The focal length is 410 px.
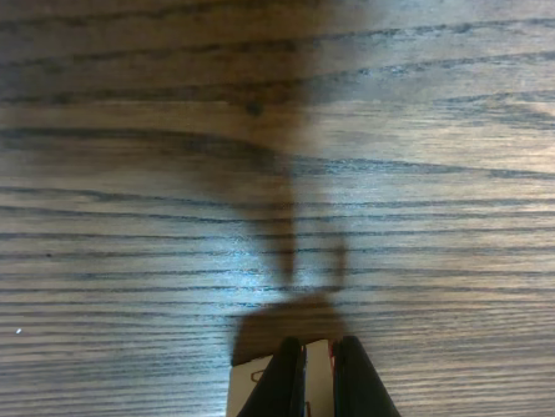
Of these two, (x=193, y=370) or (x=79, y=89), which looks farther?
(x=193, y=370)

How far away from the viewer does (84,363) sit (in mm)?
117

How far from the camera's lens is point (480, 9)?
0.07m

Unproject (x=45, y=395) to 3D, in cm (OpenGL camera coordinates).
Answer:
(-6.8, -5.5, -12.4)

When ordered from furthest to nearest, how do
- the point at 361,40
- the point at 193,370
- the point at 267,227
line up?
the point at 193,370 > the point at 267,227 > the point at 361,40

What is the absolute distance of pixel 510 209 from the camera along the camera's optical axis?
92 mm

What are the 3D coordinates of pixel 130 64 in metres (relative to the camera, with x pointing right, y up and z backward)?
(-0.026, 0.025, -0.074)

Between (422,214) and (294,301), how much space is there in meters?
0.04

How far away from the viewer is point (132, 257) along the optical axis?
0.10 m

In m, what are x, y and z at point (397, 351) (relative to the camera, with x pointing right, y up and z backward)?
(0.036, -0.043, -0.119)

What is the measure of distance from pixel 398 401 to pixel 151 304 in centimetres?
8.8

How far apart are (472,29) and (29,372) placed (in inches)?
5.47

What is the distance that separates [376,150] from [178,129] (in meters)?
0.04

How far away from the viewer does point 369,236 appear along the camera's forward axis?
3.76 inches

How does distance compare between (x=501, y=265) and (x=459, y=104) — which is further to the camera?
(x=501, y=265)

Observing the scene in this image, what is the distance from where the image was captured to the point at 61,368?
0.12m

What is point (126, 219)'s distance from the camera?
92 mm

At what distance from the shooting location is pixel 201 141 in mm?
82

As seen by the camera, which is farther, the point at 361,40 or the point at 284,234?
the point at 284,234

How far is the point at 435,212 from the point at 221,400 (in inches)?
3.48

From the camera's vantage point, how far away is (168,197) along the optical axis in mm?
89

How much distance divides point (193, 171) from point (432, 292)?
0.228ft

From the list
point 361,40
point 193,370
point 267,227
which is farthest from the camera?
point 193,370
